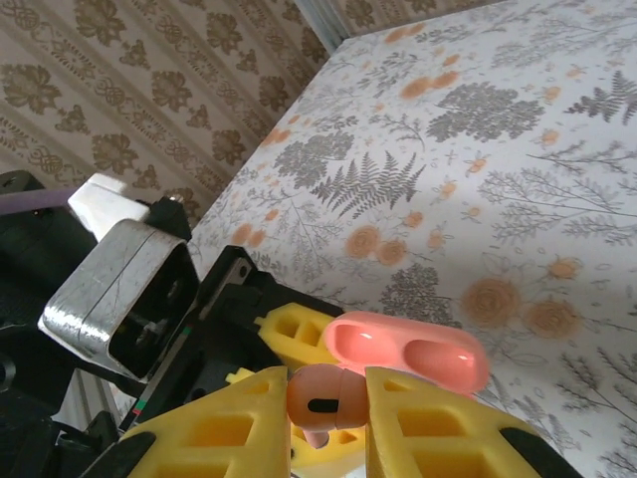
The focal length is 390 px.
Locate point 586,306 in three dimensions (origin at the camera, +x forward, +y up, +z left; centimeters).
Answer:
(24.5, -4.3, -16.9)

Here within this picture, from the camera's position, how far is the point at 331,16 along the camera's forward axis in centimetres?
76.8

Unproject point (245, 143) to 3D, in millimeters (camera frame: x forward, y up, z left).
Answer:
(757, 184, 148)

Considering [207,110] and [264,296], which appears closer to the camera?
[264,296]

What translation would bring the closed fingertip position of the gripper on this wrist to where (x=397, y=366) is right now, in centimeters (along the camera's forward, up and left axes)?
(4.9, -1.2, -2.7)

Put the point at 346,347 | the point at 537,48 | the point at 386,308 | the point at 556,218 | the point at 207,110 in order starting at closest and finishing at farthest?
the point at 346,347, the point at 556,218, the point at 386,308, the point at 537,48, the point at 207,110

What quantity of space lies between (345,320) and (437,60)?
477 millimetres

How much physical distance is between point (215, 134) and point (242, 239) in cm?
27.6

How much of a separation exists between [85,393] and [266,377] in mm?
600

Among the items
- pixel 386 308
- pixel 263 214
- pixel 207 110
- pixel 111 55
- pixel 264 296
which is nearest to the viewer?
pixel 264 296

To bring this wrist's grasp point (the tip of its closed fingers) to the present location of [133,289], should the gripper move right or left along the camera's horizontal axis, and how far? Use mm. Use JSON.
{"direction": "left", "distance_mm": 56}

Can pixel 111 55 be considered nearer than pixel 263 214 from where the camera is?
No

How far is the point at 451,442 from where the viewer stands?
0.194 feet

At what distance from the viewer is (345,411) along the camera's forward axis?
3.39 inches

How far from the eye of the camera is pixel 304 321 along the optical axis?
169 millimetres

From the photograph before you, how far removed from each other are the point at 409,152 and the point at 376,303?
0.186 metres

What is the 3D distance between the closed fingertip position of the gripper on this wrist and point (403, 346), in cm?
5.3

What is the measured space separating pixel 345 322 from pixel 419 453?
8.8 cm

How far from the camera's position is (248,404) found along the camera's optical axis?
73 millimetres

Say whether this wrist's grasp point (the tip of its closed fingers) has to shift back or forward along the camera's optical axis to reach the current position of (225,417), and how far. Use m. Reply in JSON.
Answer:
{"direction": "back", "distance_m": 0.022}

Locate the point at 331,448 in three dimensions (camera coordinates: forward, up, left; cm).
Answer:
(14.0, -7.6, -0.4)

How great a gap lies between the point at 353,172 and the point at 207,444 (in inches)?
16.86

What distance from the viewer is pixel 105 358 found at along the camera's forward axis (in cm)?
11.5

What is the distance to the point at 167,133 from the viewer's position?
669 millimetres

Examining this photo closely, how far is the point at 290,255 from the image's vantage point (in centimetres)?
45.6

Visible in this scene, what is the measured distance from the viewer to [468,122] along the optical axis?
0.408 meters

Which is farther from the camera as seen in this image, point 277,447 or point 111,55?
point 111,55
